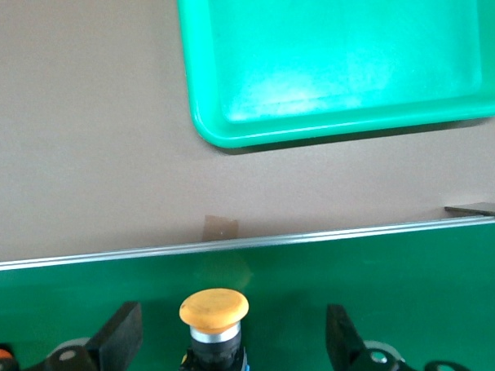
the move, not forward, that aims the claw at the green tray near column 281, row 71, in mm? Tell me briefly.
=> 32 millimeters to the right and 151 millimeters up.
what's the side-to-side gap from the fingers to the yellow button
In mm, please. Answer in a sentence.
=> It's 13 millimeters to the left.
Give the along-axis distance from the fingertip plane to the green tray near column 281, row 71. In mm, please. Tell me briefly.
=> About 114 millimeters along the axis.
